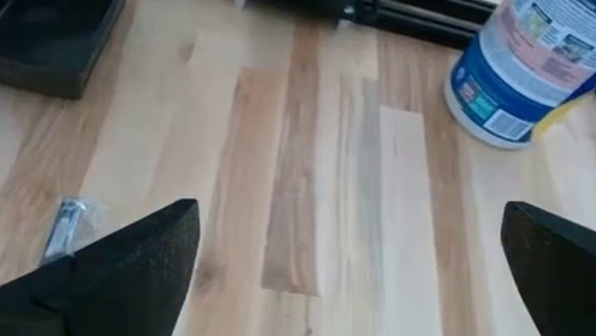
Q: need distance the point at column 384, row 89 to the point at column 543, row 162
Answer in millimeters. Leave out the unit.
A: 169
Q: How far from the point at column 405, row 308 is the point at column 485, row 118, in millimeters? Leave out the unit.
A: 187
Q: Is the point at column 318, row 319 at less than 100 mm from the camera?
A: No.
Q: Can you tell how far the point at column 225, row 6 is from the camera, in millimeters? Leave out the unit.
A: 437
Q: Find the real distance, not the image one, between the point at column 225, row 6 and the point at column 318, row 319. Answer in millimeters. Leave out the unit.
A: 300
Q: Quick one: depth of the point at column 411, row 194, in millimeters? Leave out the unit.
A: 378
